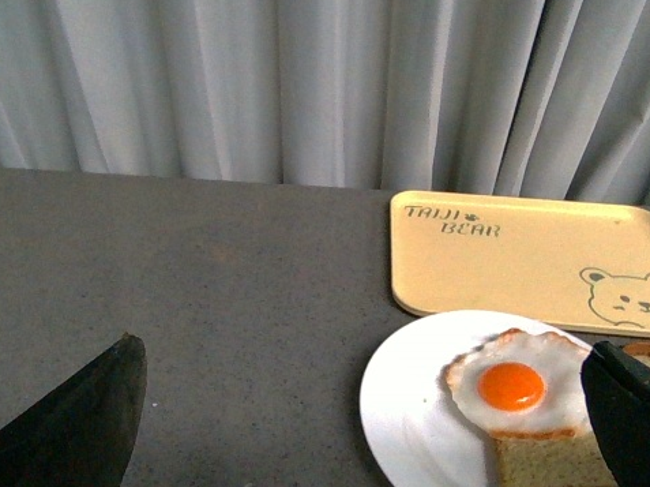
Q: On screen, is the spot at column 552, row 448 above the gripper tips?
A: No.
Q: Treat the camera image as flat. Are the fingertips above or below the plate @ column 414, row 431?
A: The fingertips appear above the plate @ column 414, row 431 in the camera image.
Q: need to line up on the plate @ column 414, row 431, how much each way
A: Jog 63mm to the right and 232mm down.
